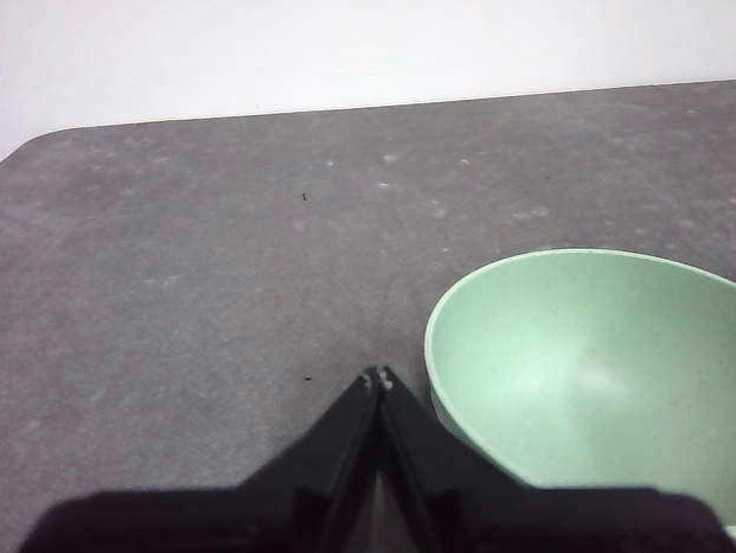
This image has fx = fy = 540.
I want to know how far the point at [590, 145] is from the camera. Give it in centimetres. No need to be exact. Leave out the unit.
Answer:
61
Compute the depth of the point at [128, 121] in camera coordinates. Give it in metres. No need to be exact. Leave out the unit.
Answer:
0.76
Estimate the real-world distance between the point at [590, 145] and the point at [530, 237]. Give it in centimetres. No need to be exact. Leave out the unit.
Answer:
24
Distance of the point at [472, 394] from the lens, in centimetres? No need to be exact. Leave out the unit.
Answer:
26
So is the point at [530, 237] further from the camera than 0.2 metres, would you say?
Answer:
yes
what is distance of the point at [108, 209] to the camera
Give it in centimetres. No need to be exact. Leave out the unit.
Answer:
53
